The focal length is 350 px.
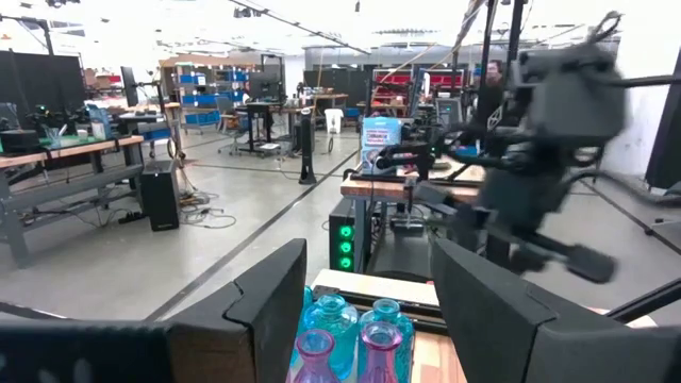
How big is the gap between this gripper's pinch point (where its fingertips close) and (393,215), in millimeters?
2792

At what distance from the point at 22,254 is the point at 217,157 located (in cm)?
356.9

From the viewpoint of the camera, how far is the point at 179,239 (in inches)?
121.08

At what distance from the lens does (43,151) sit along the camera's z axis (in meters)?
2.604

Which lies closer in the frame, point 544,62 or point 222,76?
point 544,62

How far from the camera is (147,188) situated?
3.104 meters

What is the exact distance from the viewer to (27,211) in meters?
2.874

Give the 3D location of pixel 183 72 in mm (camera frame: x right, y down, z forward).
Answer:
(-2707, -2071, 5828)

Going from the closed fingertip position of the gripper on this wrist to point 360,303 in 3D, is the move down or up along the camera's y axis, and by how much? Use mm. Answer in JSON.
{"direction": "down", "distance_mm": 237}

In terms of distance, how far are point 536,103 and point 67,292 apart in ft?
9.612

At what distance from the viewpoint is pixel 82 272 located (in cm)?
252.0

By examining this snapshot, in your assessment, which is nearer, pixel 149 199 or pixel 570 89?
pixel 570 89

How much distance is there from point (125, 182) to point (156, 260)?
1388mm

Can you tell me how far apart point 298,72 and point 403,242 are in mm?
4385

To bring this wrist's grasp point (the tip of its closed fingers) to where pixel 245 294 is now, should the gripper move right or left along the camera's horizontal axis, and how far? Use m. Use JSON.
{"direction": "left", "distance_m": 0.030}

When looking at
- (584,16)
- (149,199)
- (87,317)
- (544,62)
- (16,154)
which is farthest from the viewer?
(584,16)

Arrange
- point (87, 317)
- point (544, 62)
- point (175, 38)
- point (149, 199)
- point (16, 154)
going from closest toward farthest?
point (544, 62)
point (87, 317)
point (16, 154)
point (149, 199)
point (175, 38)

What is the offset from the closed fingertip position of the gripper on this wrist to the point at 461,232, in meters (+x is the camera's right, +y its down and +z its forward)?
(0.105, 0.018, 0.226)

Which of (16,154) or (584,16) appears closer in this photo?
(16,154)

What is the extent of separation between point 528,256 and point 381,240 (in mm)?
2296

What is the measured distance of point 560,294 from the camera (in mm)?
2424

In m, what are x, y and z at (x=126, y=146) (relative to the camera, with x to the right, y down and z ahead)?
(-2.114, -0.472, 3.338)

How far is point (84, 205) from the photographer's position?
10.260 ft

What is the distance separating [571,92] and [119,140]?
12.152 feet

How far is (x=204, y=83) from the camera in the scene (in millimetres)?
5971

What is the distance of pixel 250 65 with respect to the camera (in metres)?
5.988

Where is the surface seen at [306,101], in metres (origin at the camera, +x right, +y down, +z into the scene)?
(-0.616, -1.605, 5.952)
